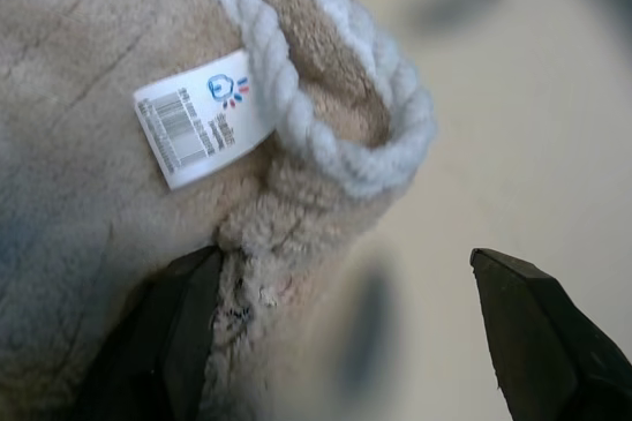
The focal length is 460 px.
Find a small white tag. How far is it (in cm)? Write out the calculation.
Pixel: (201, 118)
Opposite edges: (149, 142), (253, 100)
Size in the image = √((253 - 149)² + (142 - 100)²) = 112 px
Actual size ≈ 2.7 cm
Depth = focal length × actual size / size in the image = 460 × 2.7 / 112 = 11.1 cm
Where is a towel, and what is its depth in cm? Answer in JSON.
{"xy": [59, 213], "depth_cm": 9.9}
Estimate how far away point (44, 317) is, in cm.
9.3
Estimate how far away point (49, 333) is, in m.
0.093
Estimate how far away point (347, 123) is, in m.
0.114
